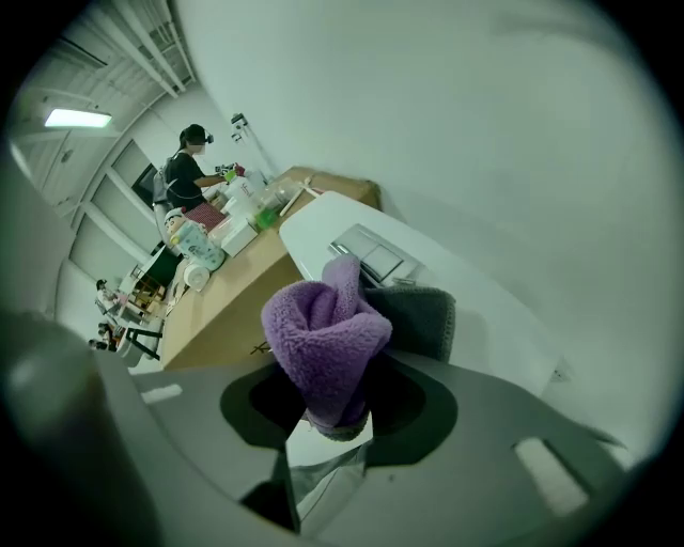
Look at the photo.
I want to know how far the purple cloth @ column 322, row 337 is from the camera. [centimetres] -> about 6cm
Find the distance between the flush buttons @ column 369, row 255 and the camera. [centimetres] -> about 14cm
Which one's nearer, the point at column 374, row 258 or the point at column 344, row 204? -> the point at column 374, row 258
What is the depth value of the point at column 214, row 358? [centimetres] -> about 38cm
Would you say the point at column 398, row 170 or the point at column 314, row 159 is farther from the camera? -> the point at column 314, row 159
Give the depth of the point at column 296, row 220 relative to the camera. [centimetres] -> about 26cm
